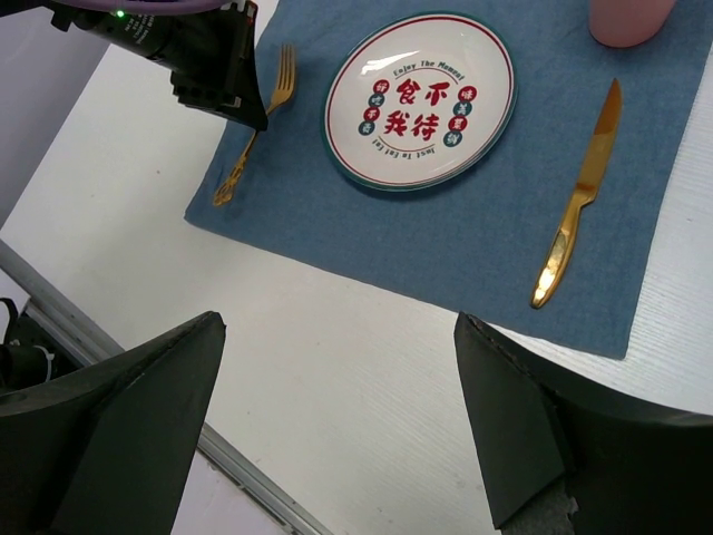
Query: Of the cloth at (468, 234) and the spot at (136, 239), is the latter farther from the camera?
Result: yes
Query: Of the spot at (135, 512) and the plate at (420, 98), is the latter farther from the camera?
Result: yes
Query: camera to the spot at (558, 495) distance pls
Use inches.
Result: 3.0
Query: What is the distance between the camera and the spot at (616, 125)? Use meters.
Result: 0.373
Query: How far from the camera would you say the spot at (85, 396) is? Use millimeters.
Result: 76
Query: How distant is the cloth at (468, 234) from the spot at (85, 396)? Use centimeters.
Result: 36.0
